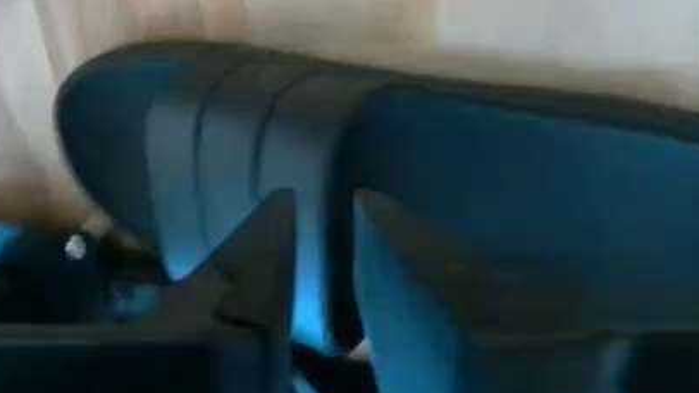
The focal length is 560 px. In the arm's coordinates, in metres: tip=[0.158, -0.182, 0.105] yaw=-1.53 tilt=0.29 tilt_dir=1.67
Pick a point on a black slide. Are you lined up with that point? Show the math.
Black slide: at (606, 193)
Spot straight below the gripper: (388, 85)
Error right in the image: about 0.076 m
Error up in the image: about -0.035 m
Image right, in the arm's axes = (cos(yaw), sin(yaw)) = (cos(-1.53), sin(-1.53)) = (0.041, -0.999)
Image up, in the arm's axes = (-sin(yaw), cos(yaw)) = (0.999, 0.041)
Move = error right * image right + error up * image up = 0.076 * (0.041, -0.999) + (-0.035) * (0.999, 0.041) = (-0.032, -0.077) m
Goal = tip + move = (0.158, -0.182) + (-0.032, -0.077) = (0.126, -0.259) m
Length of the move = sqrt((-0.032)^2 + (-0.077)^2) = 0.083 m
Lined up (within 0.02 m)? 0.083 >= 0.02, so no
